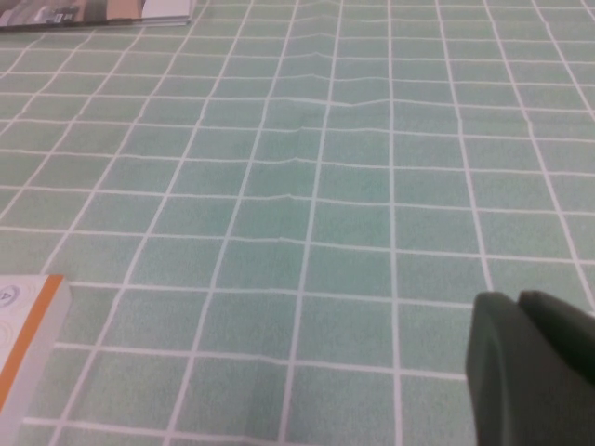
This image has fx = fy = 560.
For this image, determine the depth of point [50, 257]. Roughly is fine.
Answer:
0.33 m.
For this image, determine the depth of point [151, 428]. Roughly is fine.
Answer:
0.24 m.
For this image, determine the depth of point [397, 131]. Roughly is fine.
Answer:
0.41 m.
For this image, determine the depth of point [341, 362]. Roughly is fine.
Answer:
0.26 m.
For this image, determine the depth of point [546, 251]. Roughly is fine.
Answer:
0.31 m.
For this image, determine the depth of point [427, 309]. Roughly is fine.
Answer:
0.29 m.
